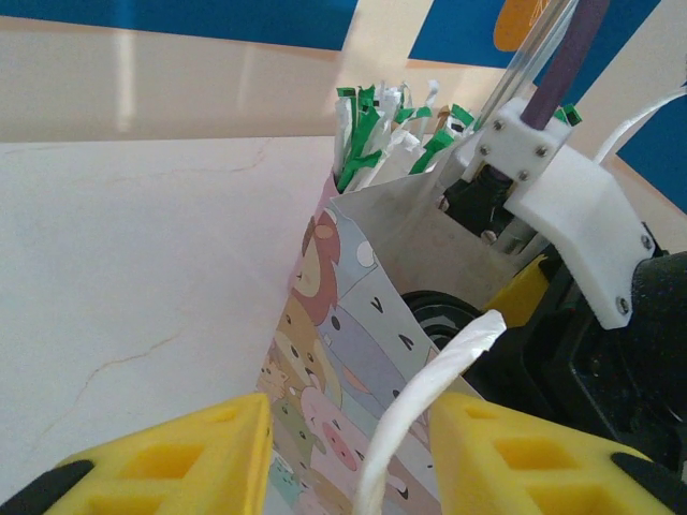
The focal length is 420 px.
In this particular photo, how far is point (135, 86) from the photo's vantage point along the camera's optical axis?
0.489 m

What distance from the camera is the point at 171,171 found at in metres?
0.507

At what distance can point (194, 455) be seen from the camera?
0.233ft

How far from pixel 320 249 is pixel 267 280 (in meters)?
0.298

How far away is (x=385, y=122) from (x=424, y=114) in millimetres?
54

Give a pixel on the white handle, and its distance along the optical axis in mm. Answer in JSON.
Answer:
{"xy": [429, 374], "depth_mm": 75}

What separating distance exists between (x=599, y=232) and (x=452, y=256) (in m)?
0.121

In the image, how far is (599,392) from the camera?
12.3cm

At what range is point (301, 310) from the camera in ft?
0.612

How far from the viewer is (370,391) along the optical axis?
0.163 metres

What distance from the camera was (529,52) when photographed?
758 mm

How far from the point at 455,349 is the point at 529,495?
2.8 centimetres

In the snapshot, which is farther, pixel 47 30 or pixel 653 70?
pixel 653 70

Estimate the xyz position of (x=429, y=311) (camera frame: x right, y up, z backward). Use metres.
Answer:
(0.050, -0.032, -0.245)

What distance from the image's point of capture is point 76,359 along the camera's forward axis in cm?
33.7

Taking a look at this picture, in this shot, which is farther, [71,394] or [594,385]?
[71,394]

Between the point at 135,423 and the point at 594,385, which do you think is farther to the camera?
the point at 135,423

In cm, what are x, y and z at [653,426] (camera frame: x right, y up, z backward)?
(9.6, -5.3, -13.0)
